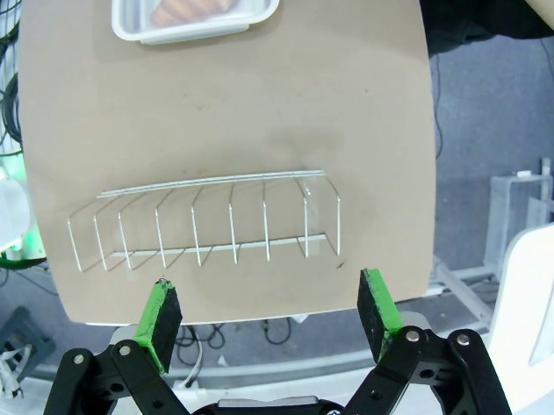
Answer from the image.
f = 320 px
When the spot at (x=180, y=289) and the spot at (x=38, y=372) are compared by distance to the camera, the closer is the spot at (x=180, y=289).
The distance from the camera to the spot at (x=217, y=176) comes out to 0.394 meters.
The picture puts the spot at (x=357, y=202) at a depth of 0.412 meters.
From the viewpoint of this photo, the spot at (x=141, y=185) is 0.394 meters away.
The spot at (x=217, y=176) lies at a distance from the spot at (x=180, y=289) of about 0.171 meters.
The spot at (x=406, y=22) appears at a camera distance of 0.354 meters.
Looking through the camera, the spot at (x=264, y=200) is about 0.404 meters away.
